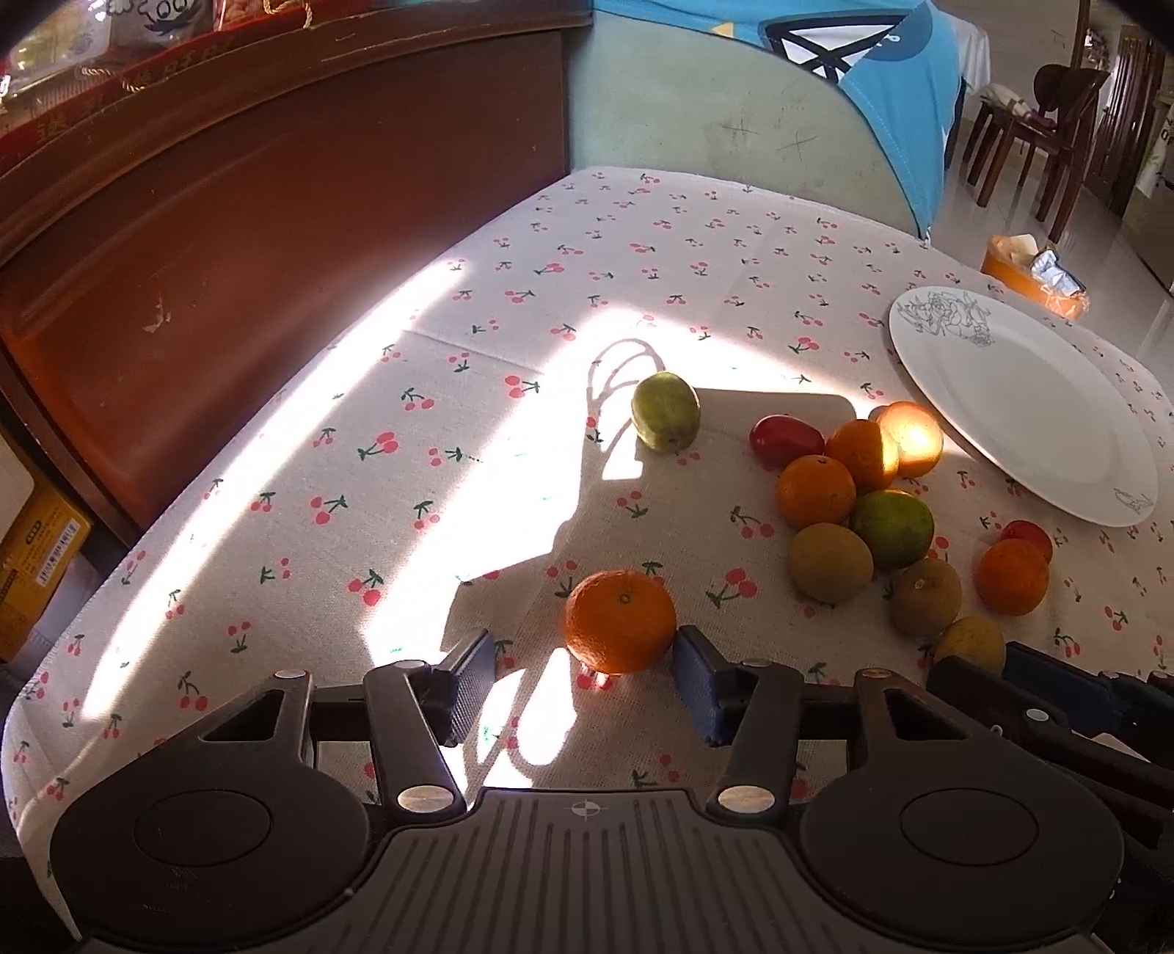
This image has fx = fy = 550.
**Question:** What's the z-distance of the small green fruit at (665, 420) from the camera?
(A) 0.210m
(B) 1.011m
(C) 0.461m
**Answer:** (A)

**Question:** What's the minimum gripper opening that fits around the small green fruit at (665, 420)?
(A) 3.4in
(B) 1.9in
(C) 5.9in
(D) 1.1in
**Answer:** (D)

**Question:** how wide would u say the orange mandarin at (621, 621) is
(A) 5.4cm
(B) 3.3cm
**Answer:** (B)

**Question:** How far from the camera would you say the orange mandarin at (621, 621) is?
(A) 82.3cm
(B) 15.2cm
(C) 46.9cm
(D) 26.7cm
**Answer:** (B)

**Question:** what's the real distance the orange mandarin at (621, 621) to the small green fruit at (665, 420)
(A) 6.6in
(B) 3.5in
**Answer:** (B)

